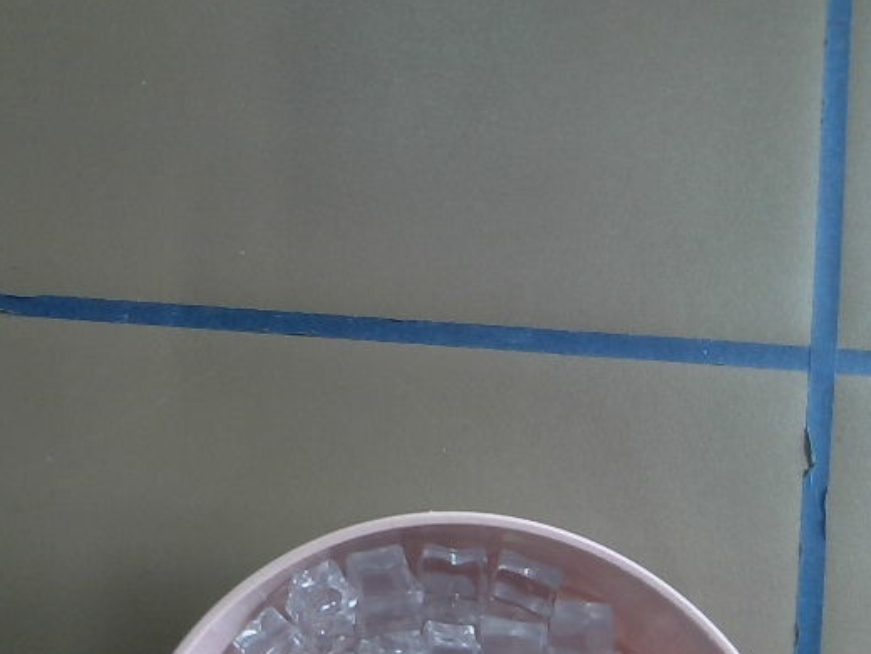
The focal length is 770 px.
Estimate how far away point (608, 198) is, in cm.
32.3
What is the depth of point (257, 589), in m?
0.232
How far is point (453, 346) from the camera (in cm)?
32.5
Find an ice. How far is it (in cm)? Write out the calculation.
Position in the image: (526, 584)
Opposite edges: (494, 571), (554, 595)
Size in the image = √((554 − 494)² + (595 − 571)²) = 65 px
Real size ≈ 2.2 cm
Distance = focal length × real size / size in the image = 770 × 2.2 / 65 = 26.1 cm
